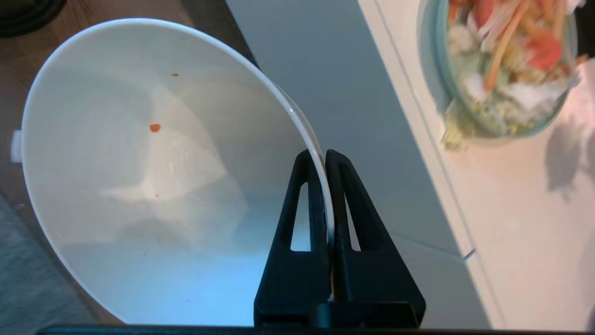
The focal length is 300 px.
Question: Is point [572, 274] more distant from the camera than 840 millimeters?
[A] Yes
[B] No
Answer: [B]

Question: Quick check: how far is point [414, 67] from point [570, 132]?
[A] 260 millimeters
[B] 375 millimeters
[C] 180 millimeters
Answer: [A]

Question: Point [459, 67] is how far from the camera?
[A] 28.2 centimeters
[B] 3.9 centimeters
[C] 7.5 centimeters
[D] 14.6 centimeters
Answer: [A]

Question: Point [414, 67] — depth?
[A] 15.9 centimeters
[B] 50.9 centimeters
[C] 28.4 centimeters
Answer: [C]

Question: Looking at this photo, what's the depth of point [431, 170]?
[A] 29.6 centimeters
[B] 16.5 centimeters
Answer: [A]

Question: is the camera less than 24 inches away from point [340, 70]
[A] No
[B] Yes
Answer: [B]

